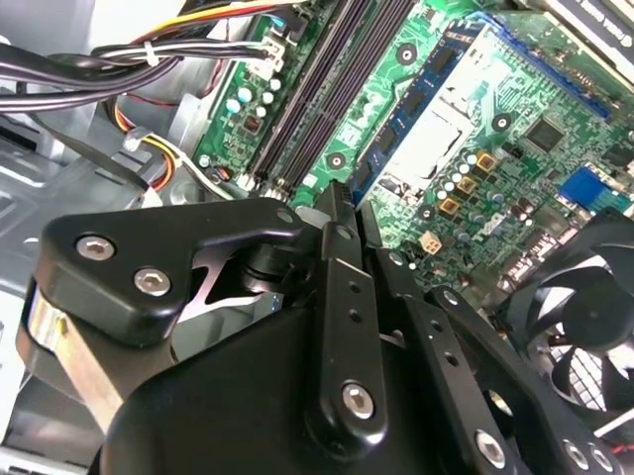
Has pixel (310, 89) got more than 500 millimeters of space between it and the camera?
No.
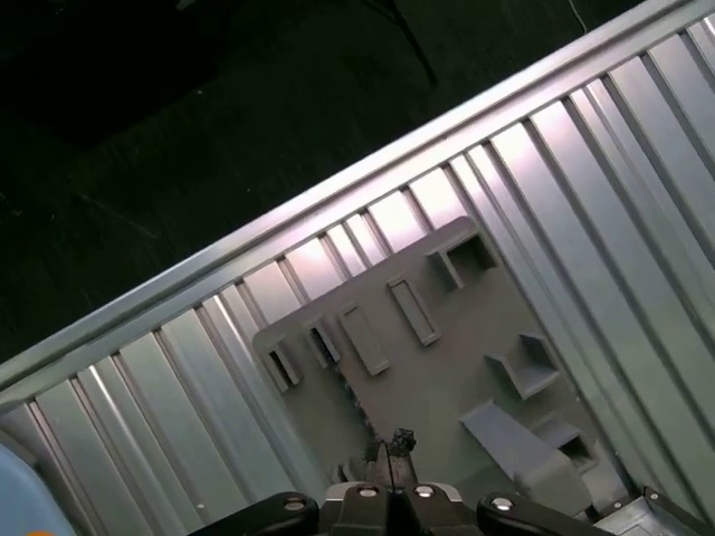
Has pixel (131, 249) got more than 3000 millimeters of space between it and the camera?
No.
